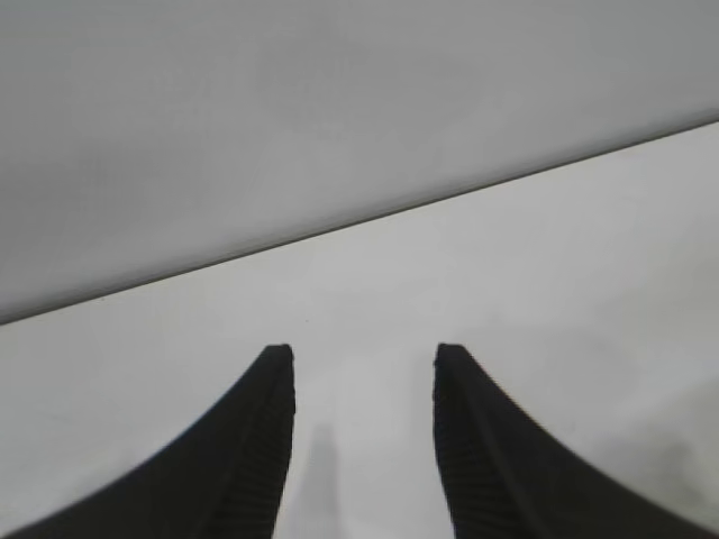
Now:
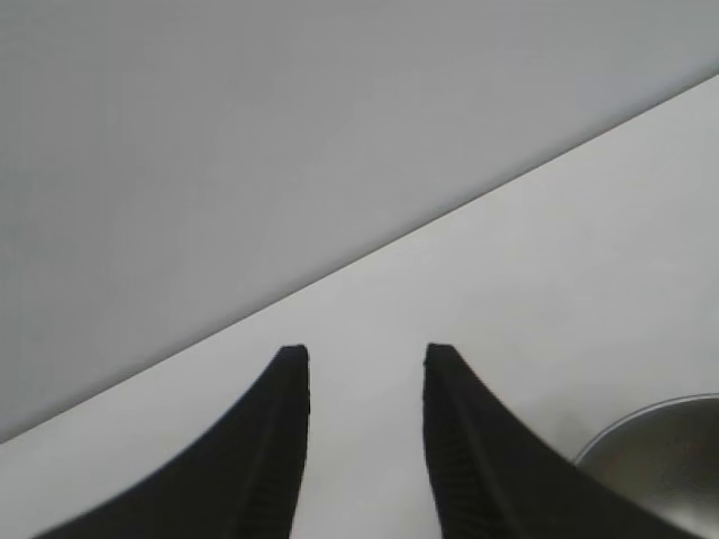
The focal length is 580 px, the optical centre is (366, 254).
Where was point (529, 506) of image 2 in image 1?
on the gripper
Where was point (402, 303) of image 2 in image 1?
[501, 273]
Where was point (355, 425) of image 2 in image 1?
[420, 446]
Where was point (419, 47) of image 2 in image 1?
out of view
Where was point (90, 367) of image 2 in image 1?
[24, 263]
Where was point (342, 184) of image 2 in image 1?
[487, 80]
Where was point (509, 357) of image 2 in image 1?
[642, 394]
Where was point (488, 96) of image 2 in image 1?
out of view
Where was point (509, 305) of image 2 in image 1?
[646, 316]
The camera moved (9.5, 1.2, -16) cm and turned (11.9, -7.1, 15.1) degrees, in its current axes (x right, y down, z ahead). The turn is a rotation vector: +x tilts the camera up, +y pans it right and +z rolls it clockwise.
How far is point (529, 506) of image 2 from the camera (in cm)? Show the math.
Match in image 1: it moves with the camera, so can't triangulate
Depth by eye ~ 6.8 cm
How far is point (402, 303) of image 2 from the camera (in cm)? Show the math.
Match in image 1: (501, 273)
Lens distortion: small
Corrected for the turn = (501, 273) rotated by (-11.9, 7.1, -15.1) degrees = (600, 349)
Parallax in x = 600 - 402 = 198 px
Pixels from centre = 600 - 366 = 234 px
Depth = (focal length * move right - pixels from centre * move ahead) / parallax = (580 * 9.5 - 234 * (-16)) / 198 = (5510 - (-3744)) / 198 = 9254 / 198 = 46.7 cm
